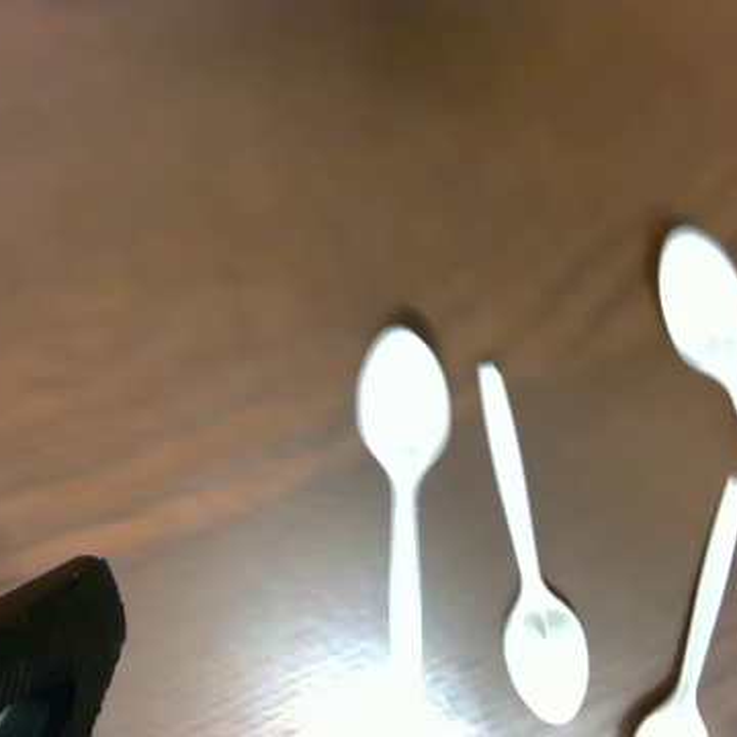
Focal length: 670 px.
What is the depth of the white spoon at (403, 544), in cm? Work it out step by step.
Physical size ≈ 17.0 cm
Edges: (403, 328), (403, 695)
Apparent size = 695 - 328 = 367 px
Distance = focal length × physical size / apparent size = 670 × 17.0 / 367 = 31.0 cm
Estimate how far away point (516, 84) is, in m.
0.30
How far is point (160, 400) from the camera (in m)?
0.30
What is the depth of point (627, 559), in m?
0.31
